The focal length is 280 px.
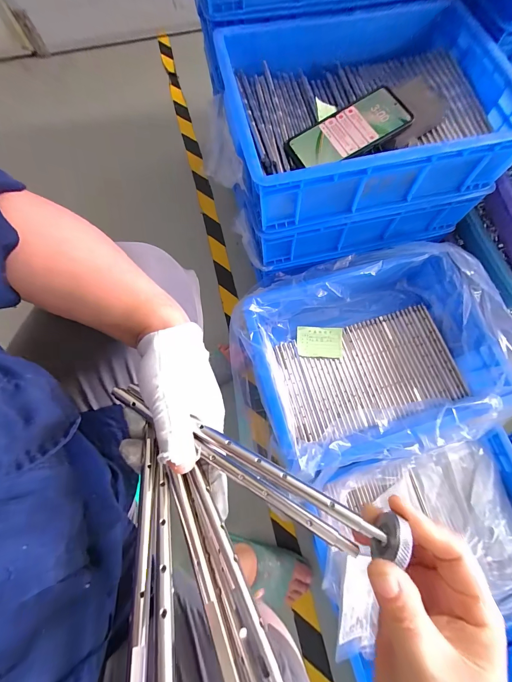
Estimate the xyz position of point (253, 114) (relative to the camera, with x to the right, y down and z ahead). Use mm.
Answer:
(-2, -334, 402)

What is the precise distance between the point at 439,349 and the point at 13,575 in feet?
2.17

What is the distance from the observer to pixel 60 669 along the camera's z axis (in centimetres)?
15.8

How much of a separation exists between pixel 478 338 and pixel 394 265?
0.19 metres

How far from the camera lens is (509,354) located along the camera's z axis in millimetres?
449

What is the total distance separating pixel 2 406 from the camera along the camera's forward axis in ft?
0.65

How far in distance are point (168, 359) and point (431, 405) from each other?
0.50 metres

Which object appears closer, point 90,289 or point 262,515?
point 90,289

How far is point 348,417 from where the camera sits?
0.55 metres

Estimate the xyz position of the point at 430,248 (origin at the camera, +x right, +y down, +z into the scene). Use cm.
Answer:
(32.2, -17.3, 49.8)

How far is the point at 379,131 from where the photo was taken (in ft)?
1.20

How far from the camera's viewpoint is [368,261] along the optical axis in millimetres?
525

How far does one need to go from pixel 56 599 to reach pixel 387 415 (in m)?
0.52

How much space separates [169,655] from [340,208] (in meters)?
0.47

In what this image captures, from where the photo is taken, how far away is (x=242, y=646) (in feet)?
0.55

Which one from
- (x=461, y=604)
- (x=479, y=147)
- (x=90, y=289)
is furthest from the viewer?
(x=479, y=147)

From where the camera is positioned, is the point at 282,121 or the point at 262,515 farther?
the point at 262,515

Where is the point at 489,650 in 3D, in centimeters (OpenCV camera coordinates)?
(11.4, 15.1, 14.0)

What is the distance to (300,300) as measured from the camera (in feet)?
1.73

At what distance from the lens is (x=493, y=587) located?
18.65 inches

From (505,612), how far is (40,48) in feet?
6.34

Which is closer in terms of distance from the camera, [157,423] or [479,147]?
[157,423]

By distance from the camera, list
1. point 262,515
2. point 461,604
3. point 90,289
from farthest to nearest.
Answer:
point 262,515 → point 90,289 → point 461,604
